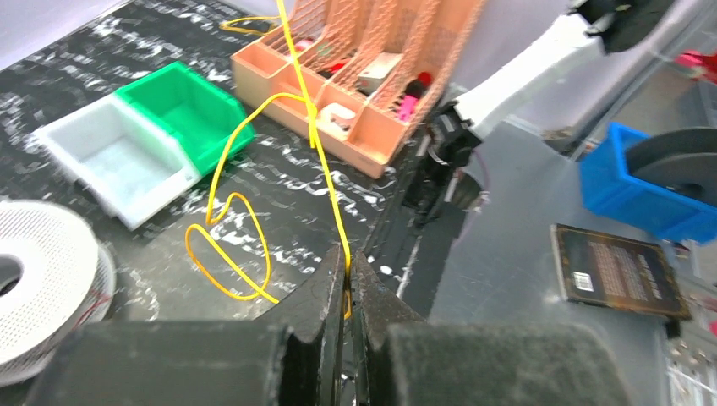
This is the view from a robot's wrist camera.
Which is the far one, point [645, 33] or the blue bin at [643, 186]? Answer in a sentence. I'd go with the blue bin at [643, 186].
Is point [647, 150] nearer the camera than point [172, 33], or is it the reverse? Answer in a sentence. The closer one is point [647, 150].
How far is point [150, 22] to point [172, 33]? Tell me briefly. Estimated: 6.0 centimetres.
